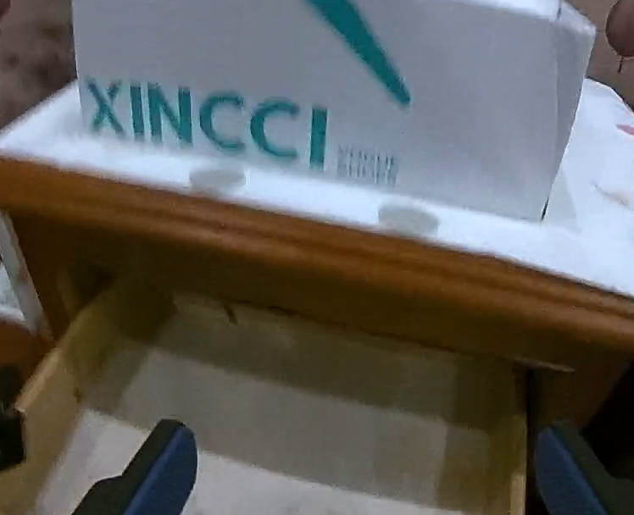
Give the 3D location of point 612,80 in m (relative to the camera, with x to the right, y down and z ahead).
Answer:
(0.336, -0.211, 0.509)

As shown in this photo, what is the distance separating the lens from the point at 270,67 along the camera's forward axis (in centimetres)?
25.9

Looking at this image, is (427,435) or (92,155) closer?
(92,155)

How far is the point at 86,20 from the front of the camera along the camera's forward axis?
0.27m

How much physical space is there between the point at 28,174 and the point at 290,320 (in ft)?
0.94

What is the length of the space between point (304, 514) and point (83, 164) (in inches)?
11.37

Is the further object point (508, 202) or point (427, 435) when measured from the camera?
point (427, 435)

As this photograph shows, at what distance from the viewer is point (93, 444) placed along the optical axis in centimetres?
38.8

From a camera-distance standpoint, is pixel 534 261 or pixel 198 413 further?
pixel 198 413

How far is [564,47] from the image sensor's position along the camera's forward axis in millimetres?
212

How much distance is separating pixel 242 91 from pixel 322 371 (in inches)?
10.87

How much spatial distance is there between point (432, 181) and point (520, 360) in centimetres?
12.7

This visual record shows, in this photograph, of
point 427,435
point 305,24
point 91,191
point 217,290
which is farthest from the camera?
point 427,435

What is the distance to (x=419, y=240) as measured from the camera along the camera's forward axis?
0.821 ft

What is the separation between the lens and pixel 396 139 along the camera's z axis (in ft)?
0.87

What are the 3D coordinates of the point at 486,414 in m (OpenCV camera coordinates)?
(0.148, 0.139, 0.430)

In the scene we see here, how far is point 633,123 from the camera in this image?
1.417 feet

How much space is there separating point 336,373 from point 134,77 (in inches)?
11.96

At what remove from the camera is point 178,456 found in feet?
0.34

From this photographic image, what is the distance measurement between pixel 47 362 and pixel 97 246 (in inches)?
4.39

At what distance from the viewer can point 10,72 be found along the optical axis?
2.270ft

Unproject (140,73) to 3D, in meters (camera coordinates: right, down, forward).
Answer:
(-0.106, -0.109, 0.284)

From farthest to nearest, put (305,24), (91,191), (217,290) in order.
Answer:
1. (217,290)
2. (91,191)
3. (305,24)
